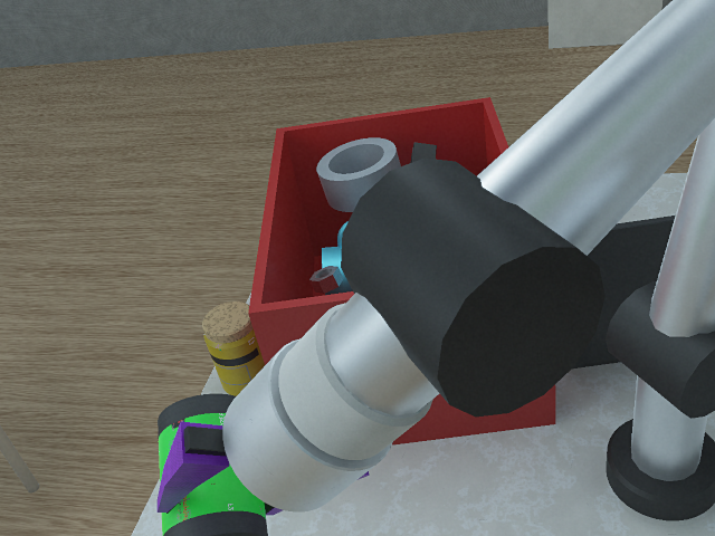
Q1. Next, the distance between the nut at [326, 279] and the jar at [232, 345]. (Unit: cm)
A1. Approx. 14.4 cm

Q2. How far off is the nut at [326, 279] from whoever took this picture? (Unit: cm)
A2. Approx. 87.7 cm

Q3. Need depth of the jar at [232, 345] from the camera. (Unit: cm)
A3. Approx. 91.7 cm

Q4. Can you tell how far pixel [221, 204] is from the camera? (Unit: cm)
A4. Approx. 281.1 cm

